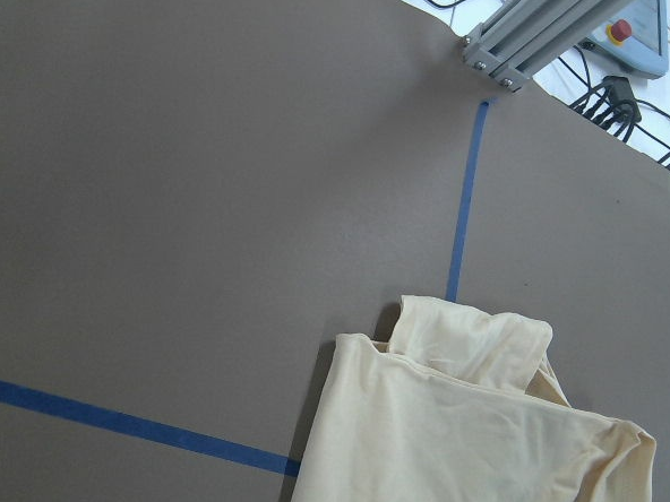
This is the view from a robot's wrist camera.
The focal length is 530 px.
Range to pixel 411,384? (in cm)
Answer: That's 36.6 centimeters.
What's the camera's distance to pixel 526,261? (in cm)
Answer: Close to 45.5 centimeters.
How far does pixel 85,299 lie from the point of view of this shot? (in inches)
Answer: 11.7 inches or so.
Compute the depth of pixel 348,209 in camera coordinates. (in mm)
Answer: 390 millimeters.
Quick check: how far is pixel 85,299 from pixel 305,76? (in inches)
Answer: Around 9.0 inches.
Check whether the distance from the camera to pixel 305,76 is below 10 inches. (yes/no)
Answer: No
